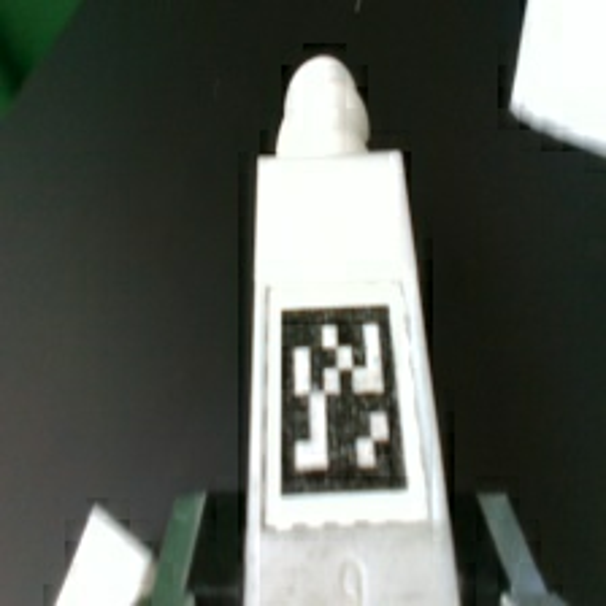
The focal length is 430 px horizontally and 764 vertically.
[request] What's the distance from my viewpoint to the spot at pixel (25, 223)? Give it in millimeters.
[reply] 205 mm.
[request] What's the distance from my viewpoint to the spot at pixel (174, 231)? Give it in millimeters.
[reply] 195 mm.
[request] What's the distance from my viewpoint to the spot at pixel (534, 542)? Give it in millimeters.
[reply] 136 mm.
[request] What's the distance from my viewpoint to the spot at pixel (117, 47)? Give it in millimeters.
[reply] 246 mm.
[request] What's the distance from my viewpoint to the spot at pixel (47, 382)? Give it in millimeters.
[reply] 174 mm.
